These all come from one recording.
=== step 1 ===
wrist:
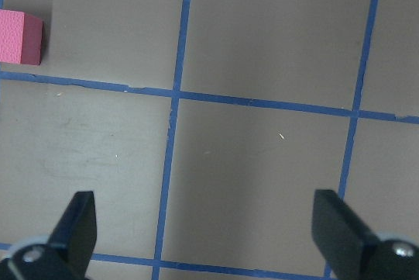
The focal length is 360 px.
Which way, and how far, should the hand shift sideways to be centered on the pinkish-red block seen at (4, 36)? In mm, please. Left: 210 millimetres.
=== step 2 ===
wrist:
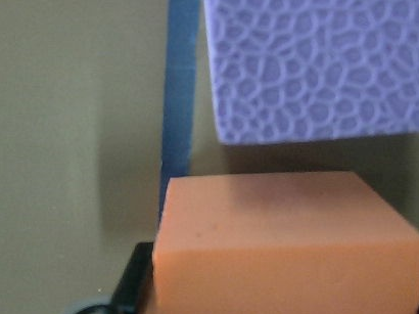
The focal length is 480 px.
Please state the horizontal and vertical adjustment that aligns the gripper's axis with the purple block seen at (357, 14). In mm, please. Right: 13 millimetres, up: 76 millimetres.
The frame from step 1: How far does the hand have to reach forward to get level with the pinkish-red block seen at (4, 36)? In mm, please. 259 millimetres.
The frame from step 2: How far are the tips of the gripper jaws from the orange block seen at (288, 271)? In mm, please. 49 millimetres.
